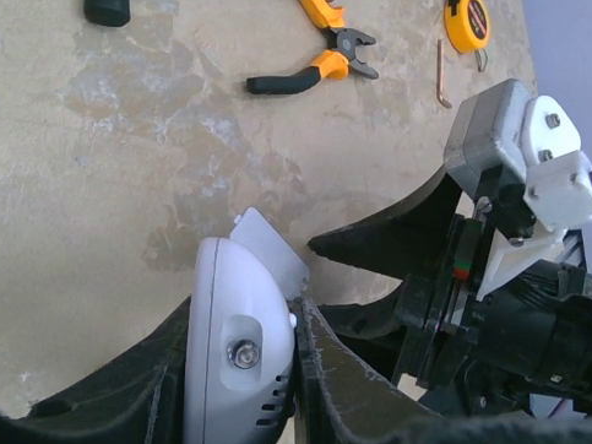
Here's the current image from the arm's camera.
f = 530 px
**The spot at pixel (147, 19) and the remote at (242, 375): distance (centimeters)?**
22.7 cm.

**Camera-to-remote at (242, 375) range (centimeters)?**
9.8 cm.

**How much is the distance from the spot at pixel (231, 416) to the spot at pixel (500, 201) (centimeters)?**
13.0 cm.

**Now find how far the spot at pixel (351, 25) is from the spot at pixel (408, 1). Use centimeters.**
9.8 cm.

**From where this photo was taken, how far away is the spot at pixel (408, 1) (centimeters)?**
46.2 cm.

